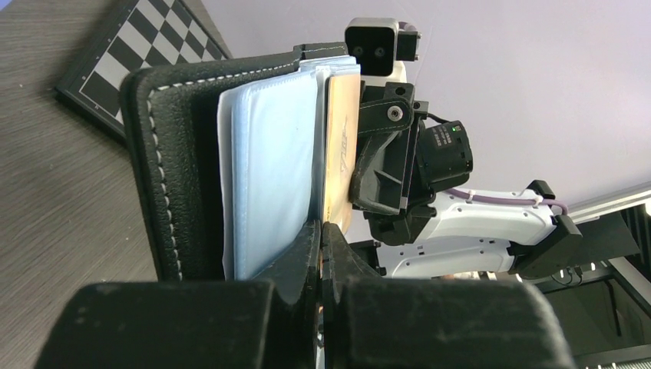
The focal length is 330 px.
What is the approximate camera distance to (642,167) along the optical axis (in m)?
0.71

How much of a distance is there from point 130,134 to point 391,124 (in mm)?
180

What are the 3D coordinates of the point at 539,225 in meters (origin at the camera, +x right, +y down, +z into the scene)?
(0.271, 0.051, 0.417)

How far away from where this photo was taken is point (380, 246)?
52.1 centimetres

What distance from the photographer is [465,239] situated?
48.0 centimetres

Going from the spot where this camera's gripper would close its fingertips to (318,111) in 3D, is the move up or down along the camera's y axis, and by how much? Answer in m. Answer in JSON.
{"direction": "up", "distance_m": 0.046}

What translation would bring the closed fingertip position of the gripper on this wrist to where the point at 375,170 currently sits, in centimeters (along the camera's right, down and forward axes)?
(3.7, -2.9, 7.6)

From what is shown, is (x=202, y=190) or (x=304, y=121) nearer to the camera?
(x=202, y=190)

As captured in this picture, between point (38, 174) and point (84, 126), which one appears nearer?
point (38, 174)

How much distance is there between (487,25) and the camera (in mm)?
618

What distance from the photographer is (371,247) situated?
1.724 feet

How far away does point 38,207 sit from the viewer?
0.25 metres

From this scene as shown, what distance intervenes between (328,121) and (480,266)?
0.44 metres

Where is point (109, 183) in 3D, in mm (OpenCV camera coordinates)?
(-207, -2, 314)

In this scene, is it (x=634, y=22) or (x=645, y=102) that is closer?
(x=634, y=22)

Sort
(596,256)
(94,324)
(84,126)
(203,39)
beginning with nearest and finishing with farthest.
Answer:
1. (94,324)
2. (84,126)
3. (203,39)
4. (596,256)

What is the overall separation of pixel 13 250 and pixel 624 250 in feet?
3.87

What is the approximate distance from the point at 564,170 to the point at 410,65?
0.42 m

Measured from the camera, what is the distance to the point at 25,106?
0.883ft

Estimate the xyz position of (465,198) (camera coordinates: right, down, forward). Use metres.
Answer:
(0.175, 0.017, 0.414)

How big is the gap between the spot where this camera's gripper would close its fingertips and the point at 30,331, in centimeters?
22.3

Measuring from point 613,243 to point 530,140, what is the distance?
423mm

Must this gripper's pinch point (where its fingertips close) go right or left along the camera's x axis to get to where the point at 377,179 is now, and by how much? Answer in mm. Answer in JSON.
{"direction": "right", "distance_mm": 40}

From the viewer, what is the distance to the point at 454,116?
702 millimetres

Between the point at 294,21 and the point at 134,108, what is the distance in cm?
65.2

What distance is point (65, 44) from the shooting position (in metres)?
0.32

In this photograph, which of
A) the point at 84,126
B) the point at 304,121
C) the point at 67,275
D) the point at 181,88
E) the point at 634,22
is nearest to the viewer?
the point at 181,88
